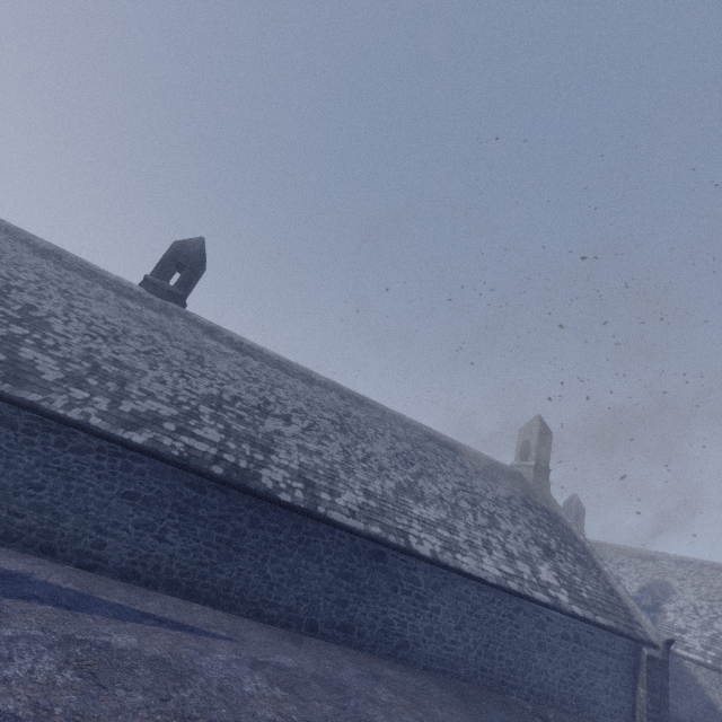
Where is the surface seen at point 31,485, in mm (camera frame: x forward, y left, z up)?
(8359, 7641, -2887)

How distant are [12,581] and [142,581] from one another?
2673mm

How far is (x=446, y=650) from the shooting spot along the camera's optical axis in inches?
431

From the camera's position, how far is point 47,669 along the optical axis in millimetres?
4680

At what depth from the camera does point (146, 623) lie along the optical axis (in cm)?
694

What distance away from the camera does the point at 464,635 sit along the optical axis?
11289mm

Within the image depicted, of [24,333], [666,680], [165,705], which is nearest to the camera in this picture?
[165,705]

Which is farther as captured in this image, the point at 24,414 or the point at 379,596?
the point at 379,596

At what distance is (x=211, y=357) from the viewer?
1504cm

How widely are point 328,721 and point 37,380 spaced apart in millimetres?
10061

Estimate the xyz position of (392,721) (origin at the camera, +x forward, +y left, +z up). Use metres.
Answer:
(6.79, -0.58, -6.78)

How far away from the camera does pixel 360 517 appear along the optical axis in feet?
37.0

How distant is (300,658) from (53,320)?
1222 centimetres

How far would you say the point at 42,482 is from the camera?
845 centimetres

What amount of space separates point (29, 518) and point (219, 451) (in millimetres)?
4212

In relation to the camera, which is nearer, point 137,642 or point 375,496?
point 137,642

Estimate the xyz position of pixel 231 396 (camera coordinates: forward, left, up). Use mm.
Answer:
(13234, 4735, -1303)

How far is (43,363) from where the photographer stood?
9.86 metres

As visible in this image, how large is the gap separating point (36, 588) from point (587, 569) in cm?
1924

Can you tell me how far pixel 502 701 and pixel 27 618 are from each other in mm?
12052

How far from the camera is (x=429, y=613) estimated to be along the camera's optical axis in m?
11.1

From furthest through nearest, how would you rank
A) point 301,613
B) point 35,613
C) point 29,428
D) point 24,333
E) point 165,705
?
point 24,333, point 301,613, point 29,428, point 35,613, point 165,705

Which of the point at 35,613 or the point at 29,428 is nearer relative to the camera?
the point at 35,613
